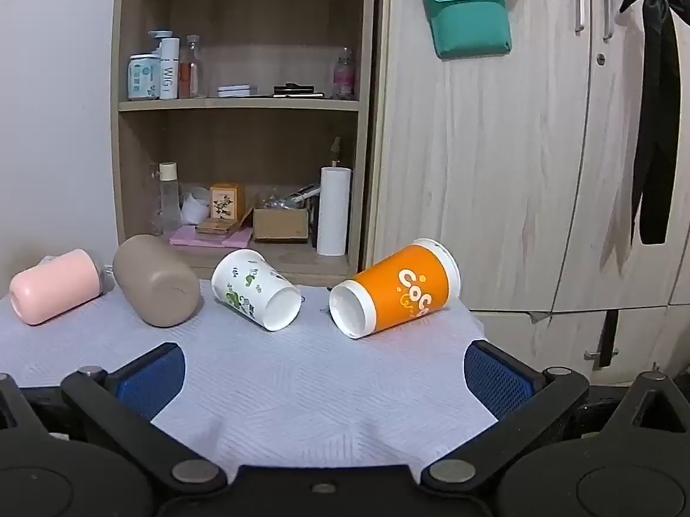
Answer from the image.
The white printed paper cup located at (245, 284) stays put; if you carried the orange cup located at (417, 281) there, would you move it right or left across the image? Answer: left
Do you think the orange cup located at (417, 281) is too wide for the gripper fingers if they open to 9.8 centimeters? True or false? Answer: false
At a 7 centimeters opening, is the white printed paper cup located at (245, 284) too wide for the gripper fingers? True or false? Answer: false
